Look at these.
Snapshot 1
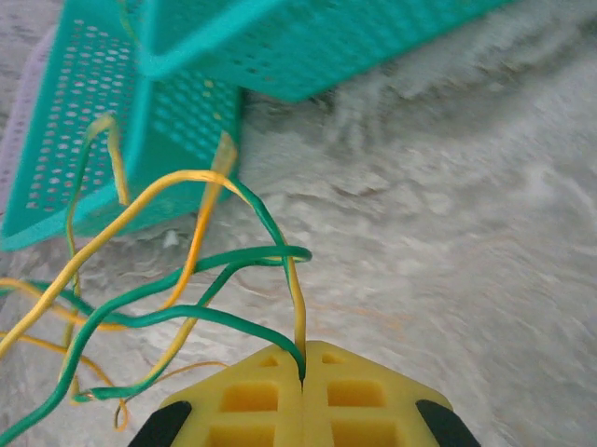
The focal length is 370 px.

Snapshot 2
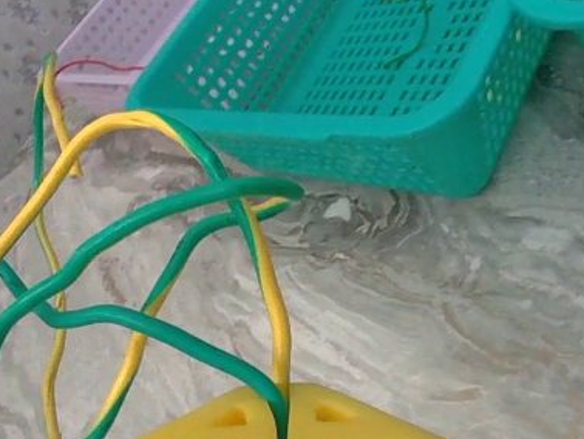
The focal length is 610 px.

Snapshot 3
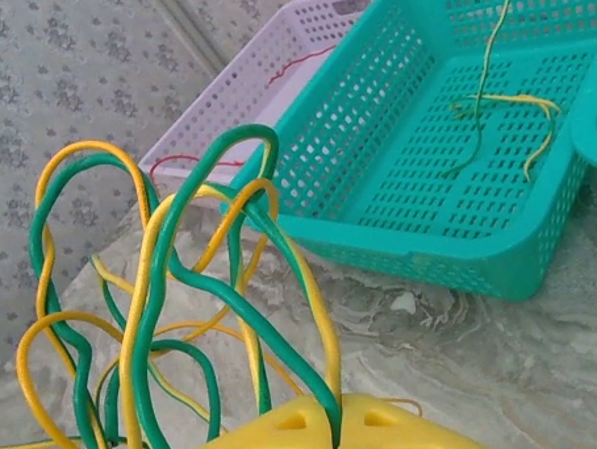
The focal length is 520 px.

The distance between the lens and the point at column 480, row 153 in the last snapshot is 0.440 meters.
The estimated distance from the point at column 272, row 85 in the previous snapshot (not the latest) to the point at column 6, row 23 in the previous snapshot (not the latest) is 0.495 meters.
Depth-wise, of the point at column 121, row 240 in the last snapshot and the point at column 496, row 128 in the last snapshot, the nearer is the point at column 496, row 128 in the last snapshot.
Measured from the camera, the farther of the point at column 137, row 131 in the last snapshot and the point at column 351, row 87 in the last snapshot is the point at column 137, row 131 in the last snapshot.
